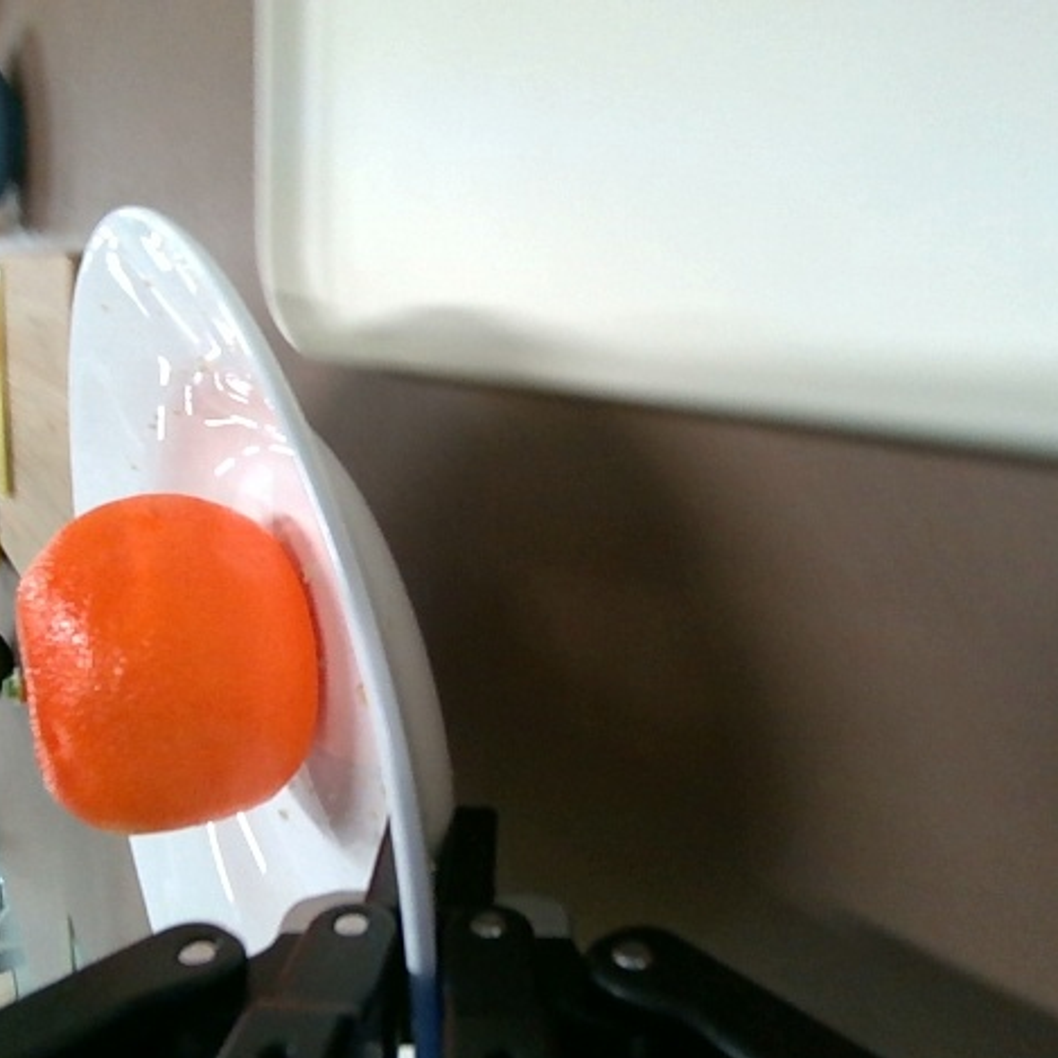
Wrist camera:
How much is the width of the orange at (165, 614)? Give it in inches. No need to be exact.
2
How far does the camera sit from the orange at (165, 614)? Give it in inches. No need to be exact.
7
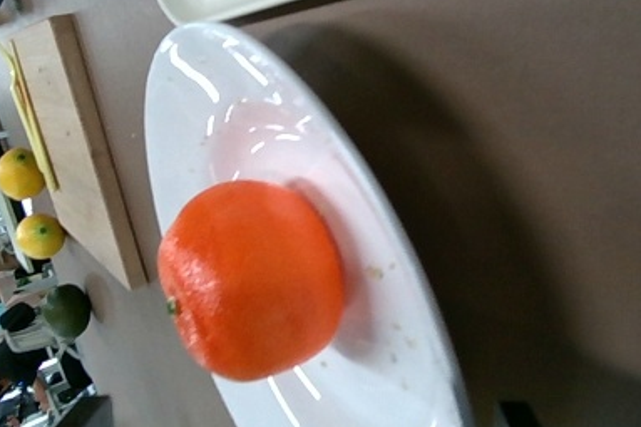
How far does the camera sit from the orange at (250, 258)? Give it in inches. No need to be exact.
8
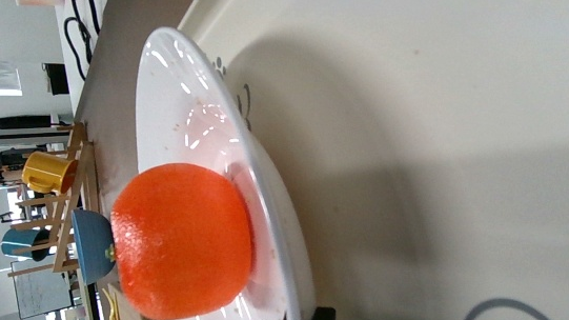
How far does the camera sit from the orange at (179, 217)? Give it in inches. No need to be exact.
7
